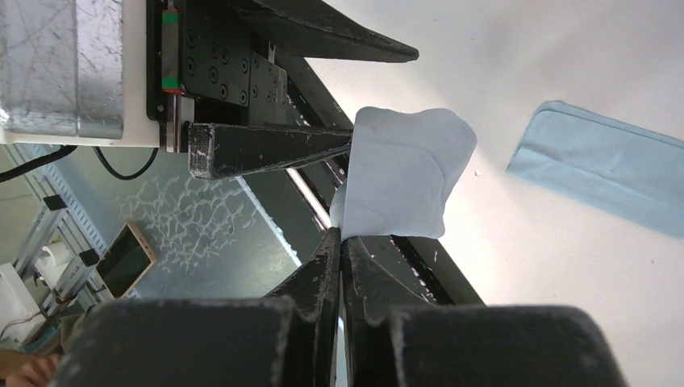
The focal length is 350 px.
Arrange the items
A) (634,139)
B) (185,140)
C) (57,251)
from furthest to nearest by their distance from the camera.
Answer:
(57,251), (634,139), (185,140)

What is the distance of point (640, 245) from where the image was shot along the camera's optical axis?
280 millimetres

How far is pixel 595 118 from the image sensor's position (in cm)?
27.4

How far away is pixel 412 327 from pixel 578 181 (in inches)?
12.52

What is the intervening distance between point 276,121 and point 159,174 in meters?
0.383

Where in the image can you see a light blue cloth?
(403, 169)

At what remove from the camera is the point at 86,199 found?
0.605 m

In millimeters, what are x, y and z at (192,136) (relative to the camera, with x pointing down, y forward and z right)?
(-21, 129, -57)

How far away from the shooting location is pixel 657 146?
0.261 m

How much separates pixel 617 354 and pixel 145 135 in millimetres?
399

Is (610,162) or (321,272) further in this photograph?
(610,162)

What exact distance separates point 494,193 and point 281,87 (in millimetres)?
218

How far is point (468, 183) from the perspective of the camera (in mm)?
327

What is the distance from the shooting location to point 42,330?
29.86 inches

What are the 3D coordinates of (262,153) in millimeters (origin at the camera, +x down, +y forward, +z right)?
(-17, 150, -36)

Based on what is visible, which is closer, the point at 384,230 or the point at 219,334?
the point at 219,334

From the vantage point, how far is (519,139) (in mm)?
301

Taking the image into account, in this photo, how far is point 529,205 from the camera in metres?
0.309
